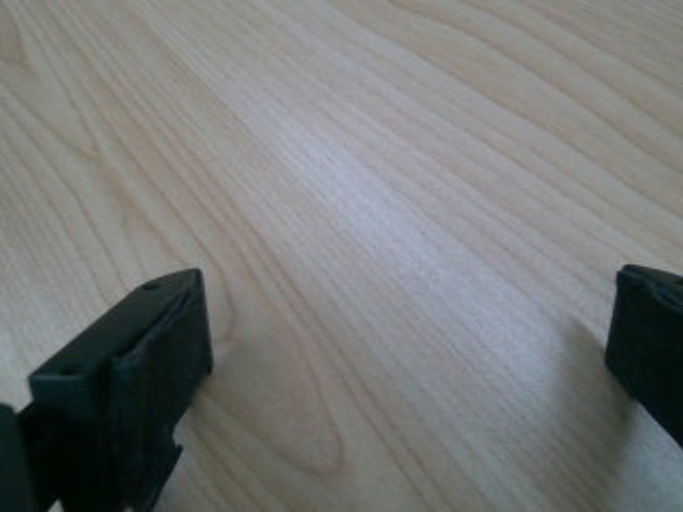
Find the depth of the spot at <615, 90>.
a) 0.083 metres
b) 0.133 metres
b)
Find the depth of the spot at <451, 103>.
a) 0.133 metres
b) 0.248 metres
a)
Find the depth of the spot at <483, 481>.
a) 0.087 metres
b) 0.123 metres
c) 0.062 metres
a)
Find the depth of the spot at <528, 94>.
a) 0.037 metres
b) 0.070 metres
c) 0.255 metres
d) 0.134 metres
d)
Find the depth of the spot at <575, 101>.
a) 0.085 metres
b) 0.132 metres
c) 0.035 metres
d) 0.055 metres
b)
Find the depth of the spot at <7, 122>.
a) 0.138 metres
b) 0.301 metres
a)
